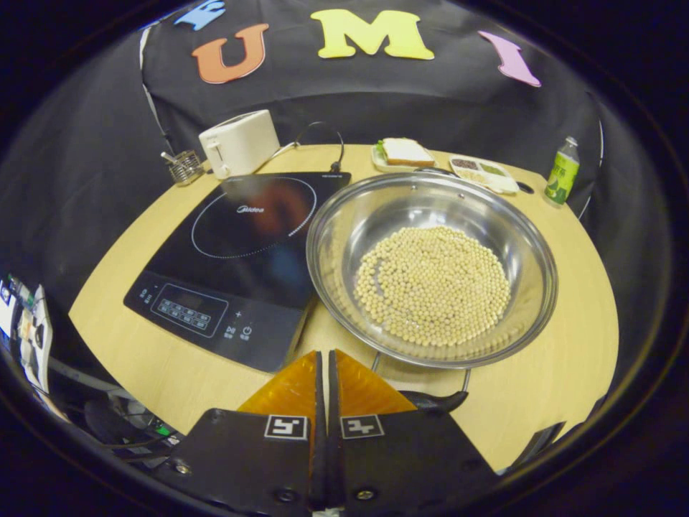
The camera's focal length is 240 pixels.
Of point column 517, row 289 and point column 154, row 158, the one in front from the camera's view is point column 517, row 289.
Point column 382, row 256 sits 0.277 metres from the camera.
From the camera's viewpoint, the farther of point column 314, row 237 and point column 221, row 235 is point column 221, row 235.
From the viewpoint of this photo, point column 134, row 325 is 0.225 metres away.
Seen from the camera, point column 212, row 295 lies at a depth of 0.214 metres.
